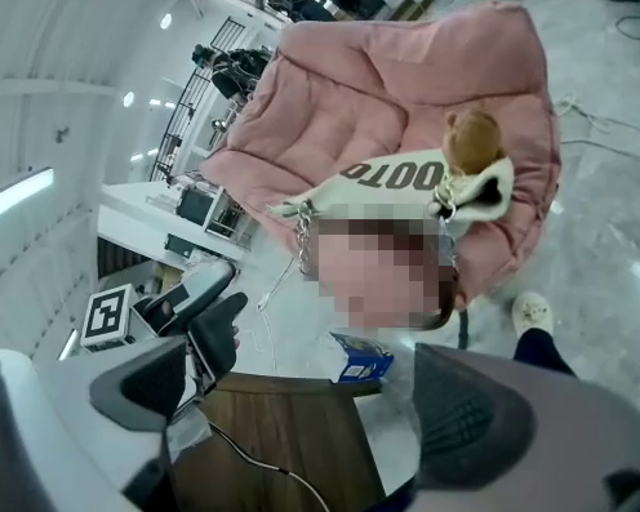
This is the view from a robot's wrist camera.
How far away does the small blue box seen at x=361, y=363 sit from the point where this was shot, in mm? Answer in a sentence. The range from the camera to the small blue box seen at x=361, y=363 is 576 millimetres.
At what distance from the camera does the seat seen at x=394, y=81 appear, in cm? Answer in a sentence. The estimated depth of the seat seen at x=394, y=81 from the camera is 39.3 centimetres.
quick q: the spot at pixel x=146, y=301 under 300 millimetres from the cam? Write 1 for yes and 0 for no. 1
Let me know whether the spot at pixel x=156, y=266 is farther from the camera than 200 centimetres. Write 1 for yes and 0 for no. 1
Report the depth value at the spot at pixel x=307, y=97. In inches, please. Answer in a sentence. In this image, the depth of the spot at pixel x=307, y=97 is roughly 19.4 inches.
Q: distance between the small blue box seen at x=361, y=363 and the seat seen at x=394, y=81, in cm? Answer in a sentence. The segment joining the small blue box seen at x=361, y=363 and the seat seen at x=394, y=81 has a length of 80.4 centimetres.
